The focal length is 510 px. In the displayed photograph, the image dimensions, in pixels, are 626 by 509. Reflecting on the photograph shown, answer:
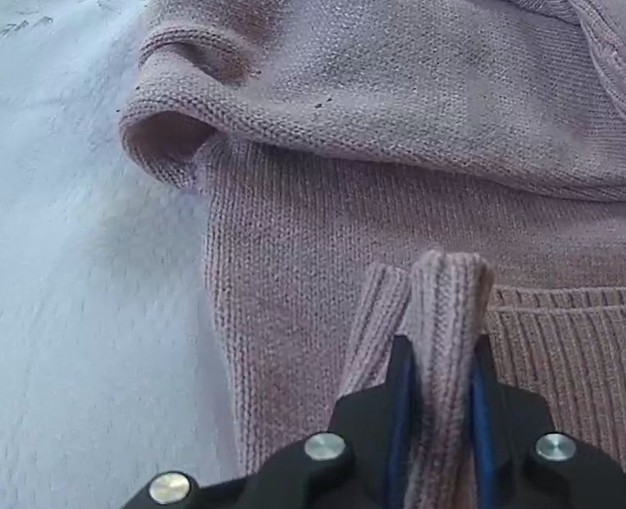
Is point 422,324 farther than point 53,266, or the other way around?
point 53,266

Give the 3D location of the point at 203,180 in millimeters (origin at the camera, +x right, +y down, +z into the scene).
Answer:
(-38, -24, 167)

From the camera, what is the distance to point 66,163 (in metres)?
0.197

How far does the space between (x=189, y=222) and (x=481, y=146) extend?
111 mm

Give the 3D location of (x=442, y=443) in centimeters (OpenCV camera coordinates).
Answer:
(2.7, 4.3, 10.5)

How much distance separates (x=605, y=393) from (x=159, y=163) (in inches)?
7.22

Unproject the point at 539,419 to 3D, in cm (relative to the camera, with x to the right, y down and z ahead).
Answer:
(4.0, 3.1, 8.3)

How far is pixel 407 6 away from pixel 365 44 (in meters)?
0.036

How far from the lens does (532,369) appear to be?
0.511 feet

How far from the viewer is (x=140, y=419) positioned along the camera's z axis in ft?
0.459

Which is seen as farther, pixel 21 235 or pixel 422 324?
pixel 21 235

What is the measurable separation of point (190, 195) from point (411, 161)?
82mm

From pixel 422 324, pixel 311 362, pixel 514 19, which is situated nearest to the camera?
pixel 422 324

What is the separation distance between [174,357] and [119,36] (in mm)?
169

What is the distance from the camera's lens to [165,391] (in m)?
0.143

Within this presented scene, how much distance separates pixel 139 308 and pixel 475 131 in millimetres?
138

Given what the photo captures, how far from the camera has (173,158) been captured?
18.2 cm

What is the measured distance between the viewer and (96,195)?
0.610 ft

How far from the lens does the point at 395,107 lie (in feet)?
0.581

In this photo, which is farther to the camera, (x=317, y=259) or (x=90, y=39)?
(x=90, y=39)

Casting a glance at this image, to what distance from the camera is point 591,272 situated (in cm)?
17.6

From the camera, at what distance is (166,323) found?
15.4cm

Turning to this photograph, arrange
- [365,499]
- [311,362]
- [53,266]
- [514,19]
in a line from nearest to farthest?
1. [365,499]
2. [311,362]
3. [53,266]
4. [514,19]
